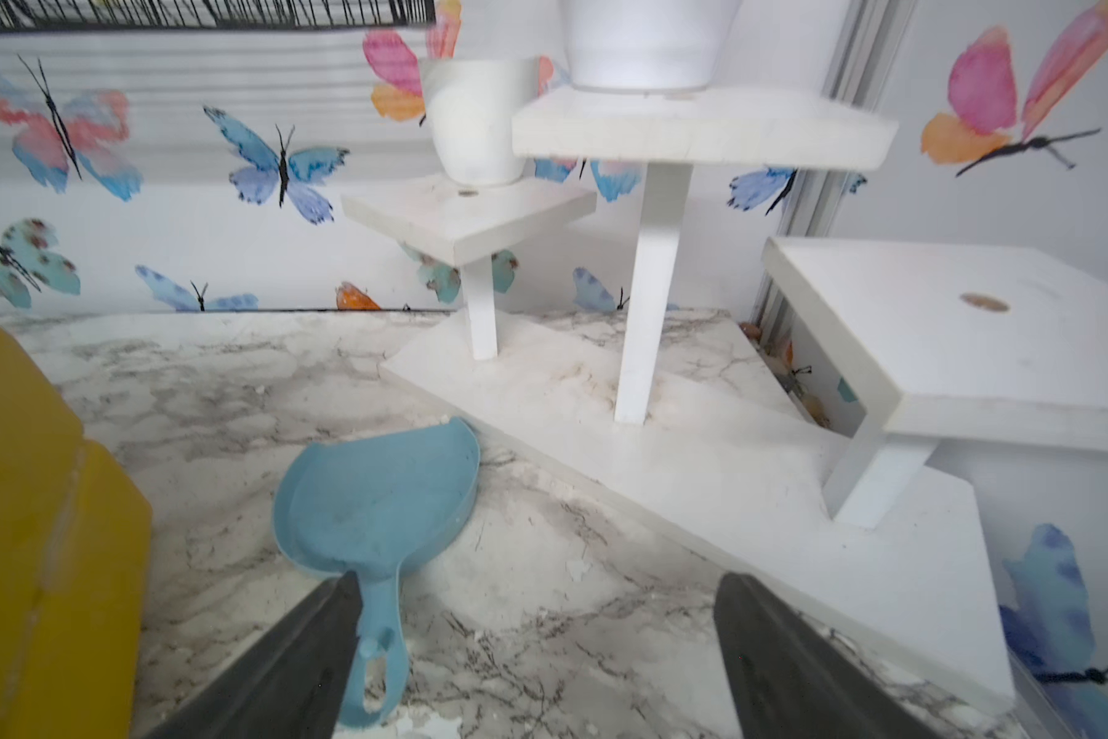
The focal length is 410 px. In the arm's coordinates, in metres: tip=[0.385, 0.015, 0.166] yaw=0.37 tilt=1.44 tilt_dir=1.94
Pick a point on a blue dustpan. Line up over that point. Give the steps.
Blue dustpan: pixel (373, 499)
Going straight down, the gripper lands: below the image
Gap right in the image ≈ -0.114 m
Gap up in the image ≈ 0.148 m
Image right, in the arm's axes = (cos(yaw), sin(yaw)) = (cos(0.37), sin(0.37)) = (0.932, 0.362)
Image up, in the arm's axes = (-sin(yaw), cos(yaw)) = (-0.362, 0.932)
Move = gap right * image right + gap up * image up = -0.114 * (0.932, 0.362) + 0.148 * (-0.362, 0.932) = (-0.160, 0.097) m
New position = tip + move = (0.385, 0.015) + (-0.160, 0.097) = (0.225, 0.112) m
Length of the move = sqrt((-0.160)^2 + 0.097^2) = 0.187 m
Already lined up (within 0.02 m)? 0.187 >= 0.02, so no
